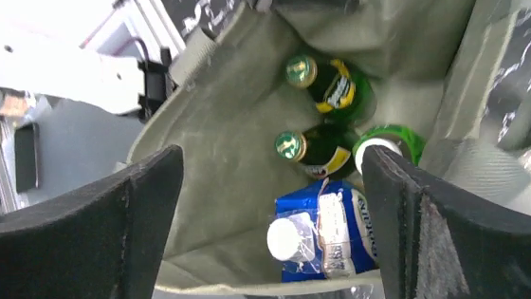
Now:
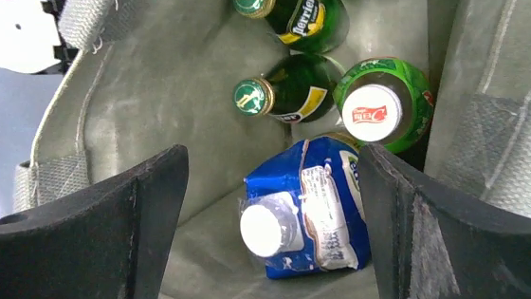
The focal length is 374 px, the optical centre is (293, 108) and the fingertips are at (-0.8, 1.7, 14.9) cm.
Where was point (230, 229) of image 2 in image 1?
[255, 250]
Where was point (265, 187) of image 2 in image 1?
[290, 207]
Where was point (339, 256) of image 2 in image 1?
[341, 266]
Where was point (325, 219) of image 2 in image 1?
[333, 235]
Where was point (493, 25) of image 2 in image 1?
[458, 98]
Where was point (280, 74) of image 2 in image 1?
[313, 133]
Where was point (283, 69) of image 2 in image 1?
[316, 131]
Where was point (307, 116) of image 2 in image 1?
[332, 173]
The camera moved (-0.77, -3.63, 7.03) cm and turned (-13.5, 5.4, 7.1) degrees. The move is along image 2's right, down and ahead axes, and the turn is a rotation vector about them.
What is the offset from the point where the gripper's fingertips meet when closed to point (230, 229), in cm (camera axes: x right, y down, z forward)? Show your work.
In image 1: (255, 250)
Lens distortion: small
With the camera's turn undone = (255, 250) rotated by (13.5, -5.4, -7.1) degrees = (234, 163)
Shift in y = 163 - 229 = -66 px
Pixels from centre = 163 - 108 = 55 px
Depth = (focal length · move down - pixels from centre · move ahead) / shift = (374 · (-3.63) - 55 · 7.03) / (-66) = (-1357.62 - 386.65) / (-66) = -1744.27 / (-66) = 26.4 cm
Right of the camera = (x - centre x) · depth / focal length = (230 - 293) · 26.4 / 374 = -4.4 cm
Down from the camera = (y - centre y) · depth / focal length = (229 - 108) · 26.4 / 374 = 8.5 cm
From the fingertips = (right, down, depth) - fingertips = (-4.4, 8.5, 26.4) - (-0.8, 1.7, 14.9) = (-3.6, 6.8, 11.5) cm
If I closed now, would that point be between the fingertips? no
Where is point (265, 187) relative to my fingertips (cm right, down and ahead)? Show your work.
In image 1: (290, 207)
Lens distortion: small
With the camera's turn undone = (290, 207) rotated by (13.5, -5.4, -7.1) degrees = (262, 119)
Shift in y = 119 - 187 = -68 px
Pixels from centre = 119 - 108 = 11 px
Depth = (focal length · move down - pixels from centre · move ahead) / shift = (374 · (-3.63) - 11 · 7.03) / (-68) = (-1357.62 - 77.33) / (-68) = -1434.95 / (-68) = 21.1 cm
Right of the camera = (x - centre x) · depth / focal length = (265 - 293) · 21.1 / 374 = -1.6 cm
Down from the camera = (y - centre y) · depth / focal length = (187 - 108) · 21.1 / 374 = 4.5 cm
From the fingertips = (right, down, depth) - fingertips = (-1.6, 4.5, 21.1) - (-0.8, 1.7, 14.9) = (-0.8, 2.8, 6.2) cm
If I closed now, would that point be between the fingertips? no
